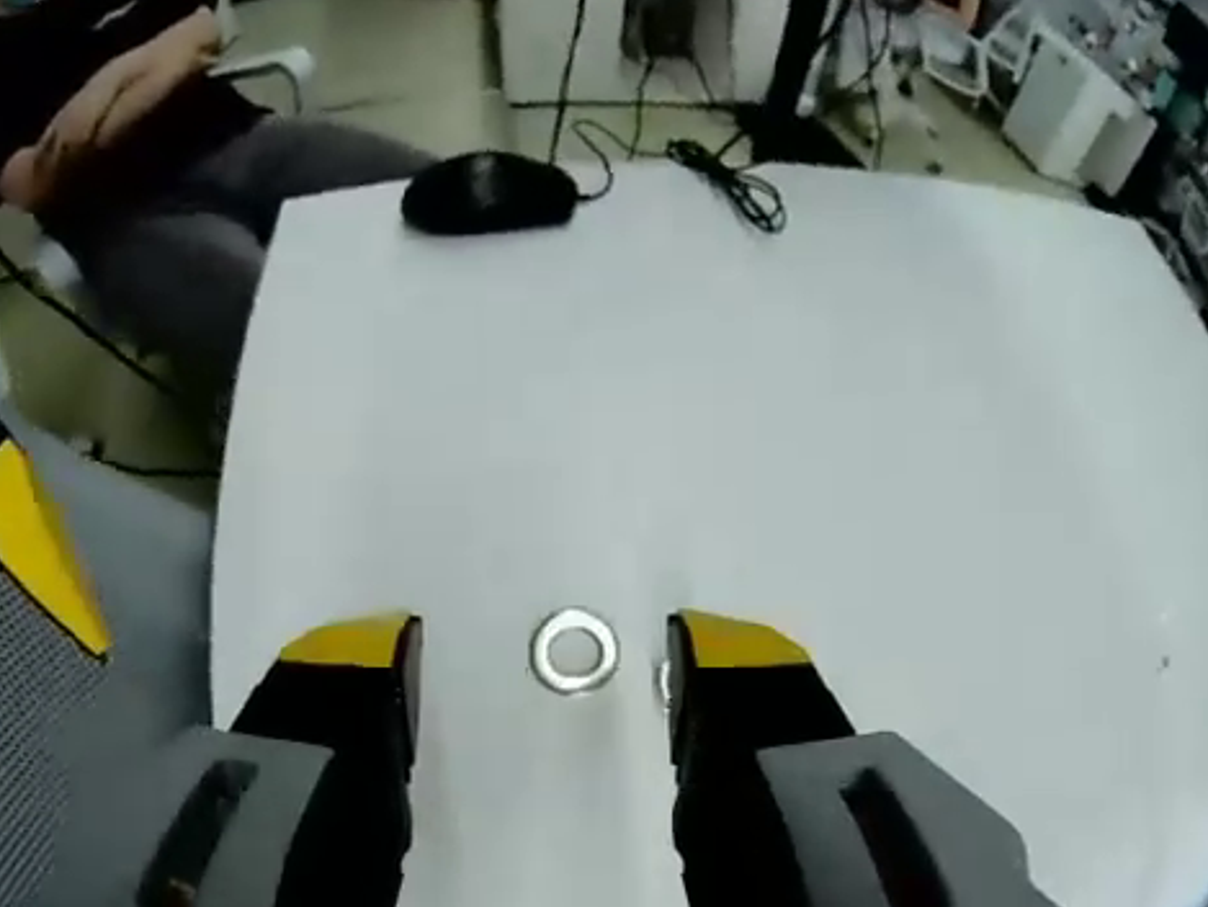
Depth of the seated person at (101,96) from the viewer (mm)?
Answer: 547 mm
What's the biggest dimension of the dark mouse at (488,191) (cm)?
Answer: 11 cm
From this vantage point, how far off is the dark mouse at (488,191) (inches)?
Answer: 13 in
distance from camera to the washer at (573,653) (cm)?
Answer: 20 cm
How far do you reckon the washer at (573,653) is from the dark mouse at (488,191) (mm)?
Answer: 264 mm
